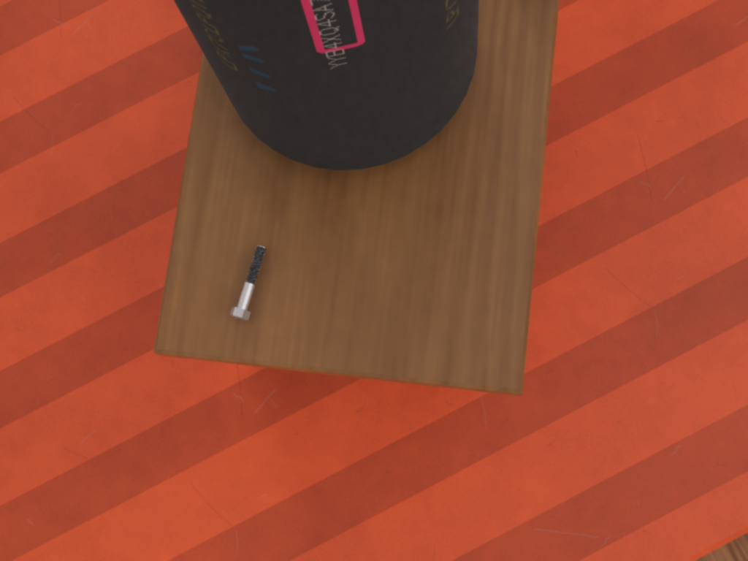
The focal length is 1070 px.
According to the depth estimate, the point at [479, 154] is 0.299 m from the camera.
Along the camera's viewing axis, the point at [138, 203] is 0.413 m out.
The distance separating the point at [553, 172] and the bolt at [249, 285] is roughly 0.155 m.
